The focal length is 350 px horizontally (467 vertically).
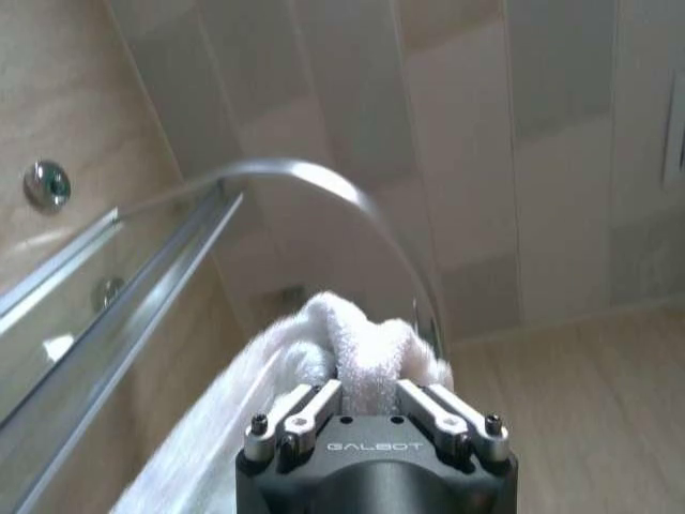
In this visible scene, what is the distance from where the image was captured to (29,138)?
85.7 centimetres

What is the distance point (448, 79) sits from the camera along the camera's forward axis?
1091mm

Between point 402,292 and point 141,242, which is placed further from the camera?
point 402,292

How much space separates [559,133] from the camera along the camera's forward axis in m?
1.10

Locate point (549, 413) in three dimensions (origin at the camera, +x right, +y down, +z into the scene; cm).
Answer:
(66.8, 37.0, 112.3)

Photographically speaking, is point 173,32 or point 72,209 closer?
point 72,209

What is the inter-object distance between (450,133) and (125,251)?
103.8cm

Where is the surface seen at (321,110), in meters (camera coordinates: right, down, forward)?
(-0.076, -0.383, 1.179)

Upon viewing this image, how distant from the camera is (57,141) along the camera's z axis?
919 mm

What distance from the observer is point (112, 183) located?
1.06 meters

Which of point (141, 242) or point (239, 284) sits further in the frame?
point (239, 284)

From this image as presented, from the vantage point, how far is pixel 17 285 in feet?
2.54

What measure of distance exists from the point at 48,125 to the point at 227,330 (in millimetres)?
788

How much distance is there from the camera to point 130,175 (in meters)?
1.12

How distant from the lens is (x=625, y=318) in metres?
1.26

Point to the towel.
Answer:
(359, 337)

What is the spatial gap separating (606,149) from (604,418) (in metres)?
0.63

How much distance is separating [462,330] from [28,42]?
152.9cm
